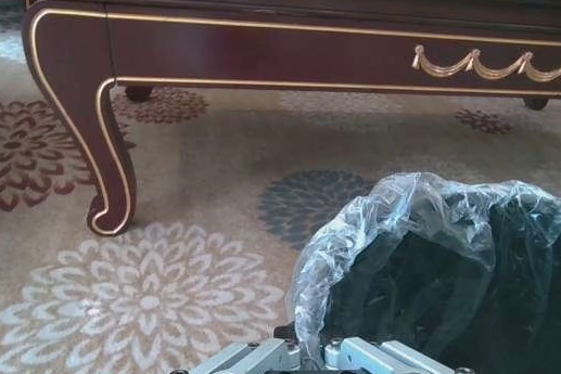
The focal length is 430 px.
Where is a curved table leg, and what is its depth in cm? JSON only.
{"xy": [67, 44], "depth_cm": 63.3}
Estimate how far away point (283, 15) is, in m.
0.660
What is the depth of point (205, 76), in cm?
69.8
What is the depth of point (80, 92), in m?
0.679
